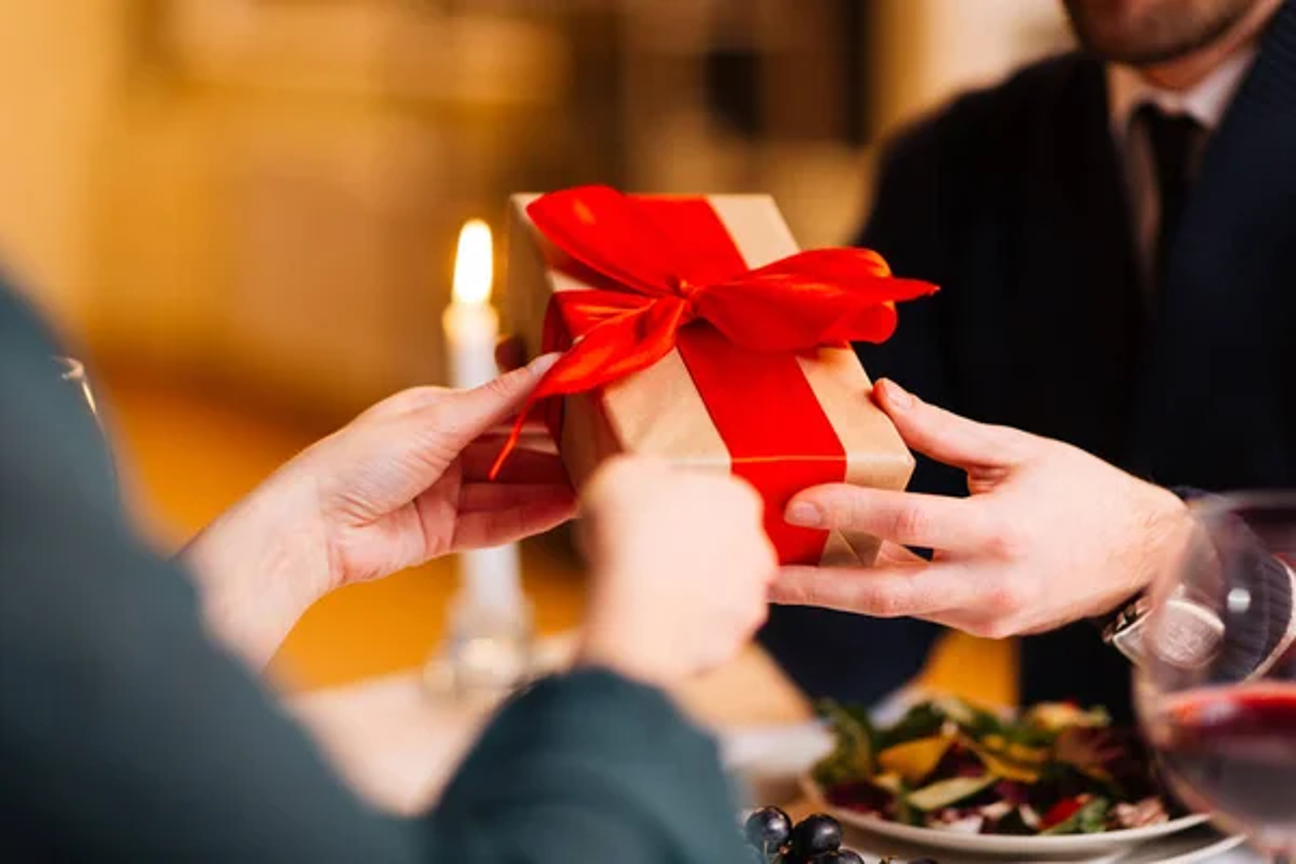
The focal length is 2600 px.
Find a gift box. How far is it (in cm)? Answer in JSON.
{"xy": [709, 346], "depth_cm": 109.8}
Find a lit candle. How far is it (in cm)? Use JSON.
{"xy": [465, 374], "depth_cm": 151.3}
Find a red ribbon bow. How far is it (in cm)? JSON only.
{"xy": [694, 294], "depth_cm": 110.0}
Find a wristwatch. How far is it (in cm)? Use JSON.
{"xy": [1189, 629], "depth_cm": 96.4}
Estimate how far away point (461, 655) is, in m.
1.65
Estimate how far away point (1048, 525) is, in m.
1.12
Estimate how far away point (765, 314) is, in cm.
108.4
